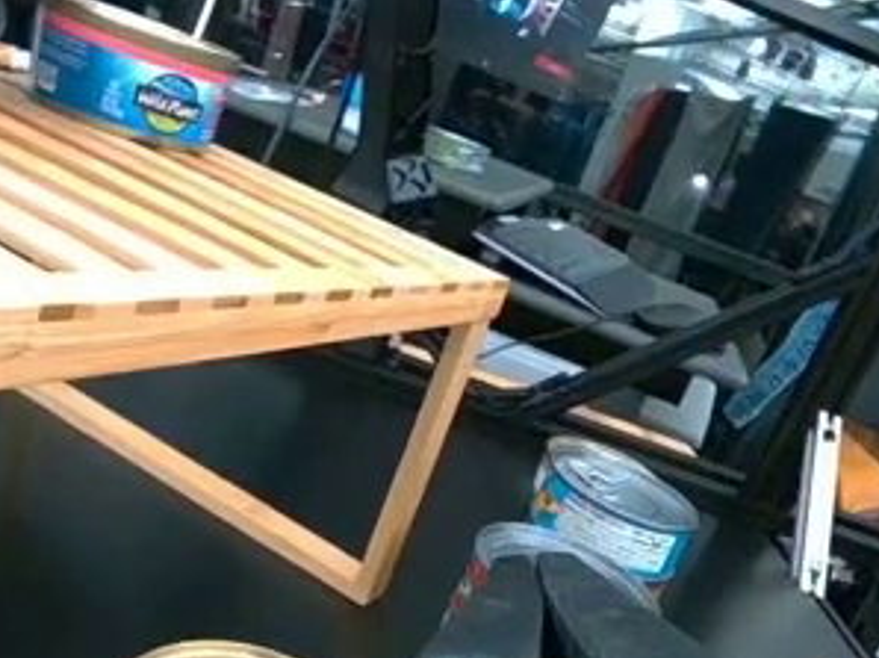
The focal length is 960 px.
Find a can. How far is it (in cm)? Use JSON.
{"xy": [131, 75], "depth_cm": 32.8}
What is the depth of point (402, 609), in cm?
46.3
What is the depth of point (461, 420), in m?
0.74
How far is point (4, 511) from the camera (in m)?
0.41
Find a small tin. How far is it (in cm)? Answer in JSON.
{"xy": [609, 506], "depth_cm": 48.5}
